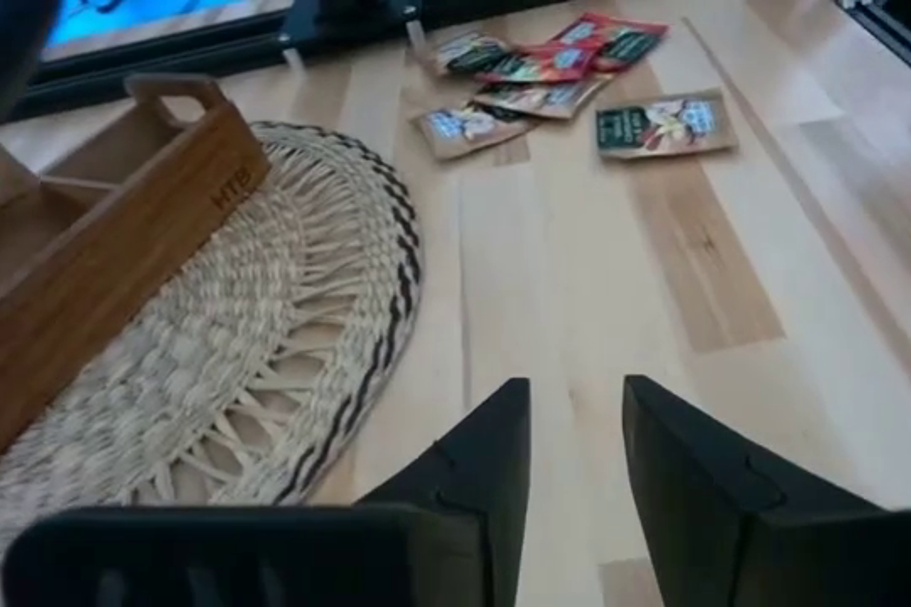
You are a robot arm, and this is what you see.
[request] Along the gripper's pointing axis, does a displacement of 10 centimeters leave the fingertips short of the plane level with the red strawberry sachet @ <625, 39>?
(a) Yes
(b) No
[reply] a
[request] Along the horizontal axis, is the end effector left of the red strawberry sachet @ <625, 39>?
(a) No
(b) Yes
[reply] b
